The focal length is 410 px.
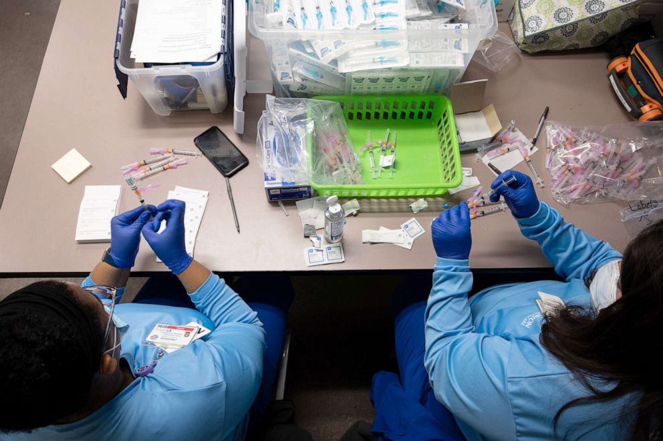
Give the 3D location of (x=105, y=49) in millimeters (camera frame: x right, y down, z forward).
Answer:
(-795, -602, 1446)

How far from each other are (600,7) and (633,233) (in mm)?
760

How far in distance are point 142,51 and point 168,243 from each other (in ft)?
1.87

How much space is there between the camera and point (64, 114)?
52.7 inches

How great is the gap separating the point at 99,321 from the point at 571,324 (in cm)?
94

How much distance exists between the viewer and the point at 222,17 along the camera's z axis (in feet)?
4.04

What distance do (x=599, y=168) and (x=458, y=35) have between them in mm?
599

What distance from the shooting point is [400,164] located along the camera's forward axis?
1328mm

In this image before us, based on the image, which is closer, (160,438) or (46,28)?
(160,438)

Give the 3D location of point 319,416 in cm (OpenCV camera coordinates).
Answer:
(-5, 83, 173)

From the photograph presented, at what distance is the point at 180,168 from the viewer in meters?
1.28

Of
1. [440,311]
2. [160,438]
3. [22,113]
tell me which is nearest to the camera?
[160,438]

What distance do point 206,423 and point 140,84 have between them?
3.13 ft

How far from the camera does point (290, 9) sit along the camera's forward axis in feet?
3.97

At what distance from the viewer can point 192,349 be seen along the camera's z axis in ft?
3.23

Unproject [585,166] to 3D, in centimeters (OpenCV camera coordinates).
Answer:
(78, -17, 127)

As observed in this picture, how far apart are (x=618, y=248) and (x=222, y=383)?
1145mm

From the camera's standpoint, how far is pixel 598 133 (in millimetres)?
1346

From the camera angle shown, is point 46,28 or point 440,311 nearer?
point 440,311

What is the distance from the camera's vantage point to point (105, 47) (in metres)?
1.45

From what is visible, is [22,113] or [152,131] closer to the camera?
[152,131]

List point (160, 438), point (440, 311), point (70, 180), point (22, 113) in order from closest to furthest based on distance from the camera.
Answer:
1. point (160, 438)
2. point (440, 311)
3. point (70, 180)
4. point (22, 113)

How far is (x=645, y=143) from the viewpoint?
1.30 m
